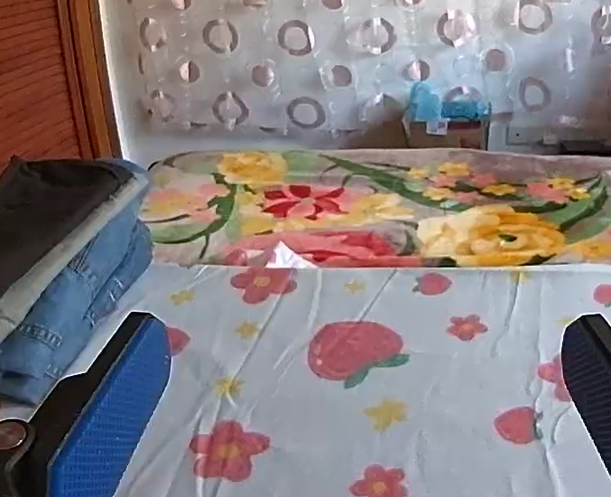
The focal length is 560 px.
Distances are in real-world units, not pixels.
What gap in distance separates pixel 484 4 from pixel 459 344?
1.789 metres

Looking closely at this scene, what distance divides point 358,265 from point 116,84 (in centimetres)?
174.7

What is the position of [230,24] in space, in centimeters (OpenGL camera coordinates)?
(-31.1, 87.3, -212.9)

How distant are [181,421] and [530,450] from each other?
0.846 ft

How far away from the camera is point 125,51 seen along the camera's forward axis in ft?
7.470

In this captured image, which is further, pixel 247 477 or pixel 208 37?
pixel 208 37

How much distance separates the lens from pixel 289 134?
2.287 meters

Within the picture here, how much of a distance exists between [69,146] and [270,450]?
1.224 m

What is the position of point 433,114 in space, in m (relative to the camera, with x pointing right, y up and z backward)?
(0.465, 0.486, -2.006)

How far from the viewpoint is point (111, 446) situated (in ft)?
0.330

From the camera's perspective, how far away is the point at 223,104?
7.512 feet

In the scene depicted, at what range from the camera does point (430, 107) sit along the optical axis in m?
2.028

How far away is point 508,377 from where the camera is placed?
42.4 centimetres

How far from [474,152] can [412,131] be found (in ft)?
1.630

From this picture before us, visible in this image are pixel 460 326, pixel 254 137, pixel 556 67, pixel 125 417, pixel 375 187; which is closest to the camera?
pixel 125 417

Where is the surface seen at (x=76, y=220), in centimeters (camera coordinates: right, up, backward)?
(-21.1, 2.0, -49.6)

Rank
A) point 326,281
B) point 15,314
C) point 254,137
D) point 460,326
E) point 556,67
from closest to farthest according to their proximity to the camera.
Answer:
point 15,314
point 460,326
point 326,281
point 556,67
point 254,137

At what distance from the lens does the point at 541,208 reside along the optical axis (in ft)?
4.029

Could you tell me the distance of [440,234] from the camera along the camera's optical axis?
116.9 cm

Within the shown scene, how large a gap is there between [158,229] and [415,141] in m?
1.102

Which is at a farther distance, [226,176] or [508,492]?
[226,176]

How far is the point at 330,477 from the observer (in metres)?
0.367

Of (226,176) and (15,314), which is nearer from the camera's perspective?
(15,314)
